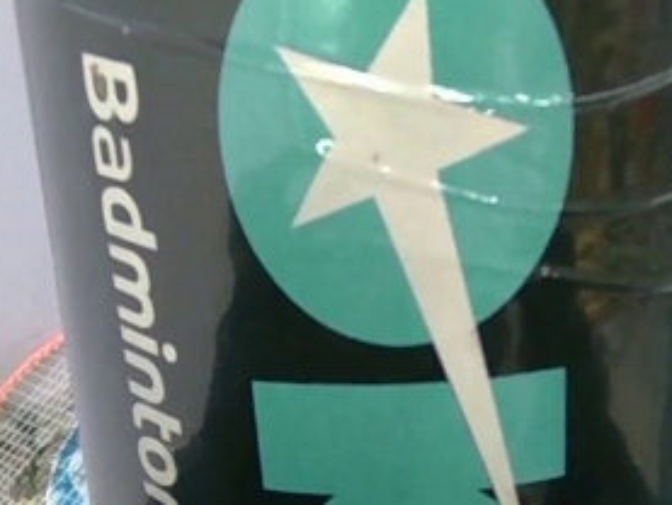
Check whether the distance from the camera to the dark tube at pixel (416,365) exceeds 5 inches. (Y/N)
N
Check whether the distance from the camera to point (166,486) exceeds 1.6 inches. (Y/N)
Y
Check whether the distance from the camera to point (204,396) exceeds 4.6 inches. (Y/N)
N
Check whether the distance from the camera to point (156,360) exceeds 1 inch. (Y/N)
Y
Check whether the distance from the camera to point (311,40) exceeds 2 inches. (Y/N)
Y
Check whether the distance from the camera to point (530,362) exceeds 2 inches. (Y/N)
Y
